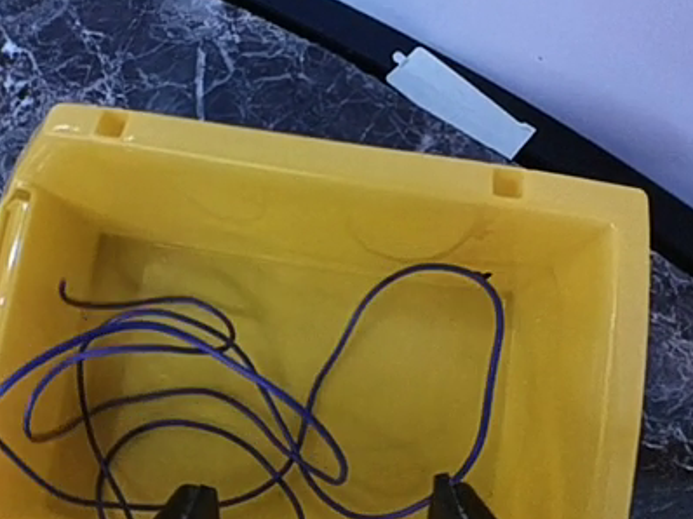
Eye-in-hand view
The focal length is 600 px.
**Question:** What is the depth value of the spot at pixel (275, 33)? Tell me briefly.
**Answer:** Roughly 22.2 centimetres.

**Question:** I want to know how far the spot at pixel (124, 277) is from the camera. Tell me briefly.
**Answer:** Looks like 19.3 centimetres.

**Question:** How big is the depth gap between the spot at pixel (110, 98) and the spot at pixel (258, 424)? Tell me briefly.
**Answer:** My estimate is 3.0 centimetres.

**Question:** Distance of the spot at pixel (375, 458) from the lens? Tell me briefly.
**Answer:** The spot at pixel (375, 458) sits about 18.3 centimetres away.

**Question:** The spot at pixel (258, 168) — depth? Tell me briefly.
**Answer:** The depth is 12.4 centimetres.

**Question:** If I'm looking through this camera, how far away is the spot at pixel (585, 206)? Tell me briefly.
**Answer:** Around 12.3 centimetres.

